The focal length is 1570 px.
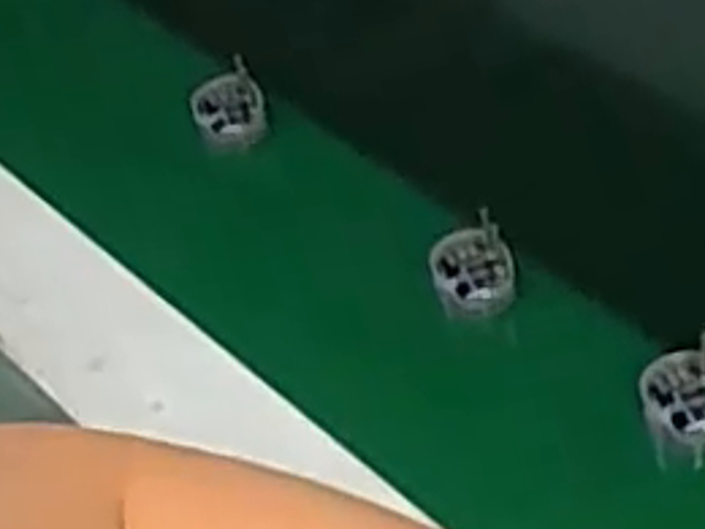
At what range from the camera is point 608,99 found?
1.034 metres

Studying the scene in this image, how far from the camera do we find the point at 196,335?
518 millimetres

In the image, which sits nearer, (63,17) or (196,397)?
(196,397)

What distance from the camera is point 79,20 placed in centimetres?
64.8

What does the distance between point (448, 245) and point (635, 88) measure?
0.524 m

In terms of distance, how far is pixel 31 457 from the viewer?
380mm

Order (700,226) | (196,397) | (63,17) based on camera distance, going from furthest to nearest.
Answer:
(700,226) > (63,17) > (196,397)

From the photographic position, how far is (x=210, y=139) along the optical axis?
589 millimetres

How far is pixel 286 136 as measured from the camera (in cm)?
58.9

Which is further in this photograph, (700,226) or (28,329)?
(700,226)

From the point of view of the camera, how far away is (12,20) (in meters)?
0.661

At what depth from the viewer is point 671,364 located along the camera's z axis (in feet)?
1.538

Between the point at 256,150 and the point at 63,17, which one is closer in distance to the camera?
the point at 256,150

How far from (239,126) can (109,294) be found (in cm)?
9.3

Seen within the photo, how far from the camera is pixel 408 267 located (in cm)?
53.9

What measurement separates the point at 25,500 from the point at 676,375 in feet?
0.654

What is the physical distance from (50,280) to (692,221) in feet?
1.918

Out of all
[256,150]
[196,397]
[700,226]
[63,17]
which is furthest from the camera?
[700,226]

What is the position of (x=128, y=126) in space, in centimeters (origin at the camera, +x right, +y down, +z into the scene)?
(-8.3, -5.2, 58.9)

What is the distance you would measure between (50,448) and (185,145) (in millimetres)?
219

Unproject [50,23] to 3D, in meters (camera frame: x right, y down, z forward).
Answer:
(-0.124, -0.099, 0.649)

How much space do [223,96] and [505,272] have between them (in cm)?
14.3

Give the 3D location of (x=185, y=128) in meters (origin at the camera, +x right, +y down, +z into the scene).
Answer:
(-0.062, -0.050, 0.587)
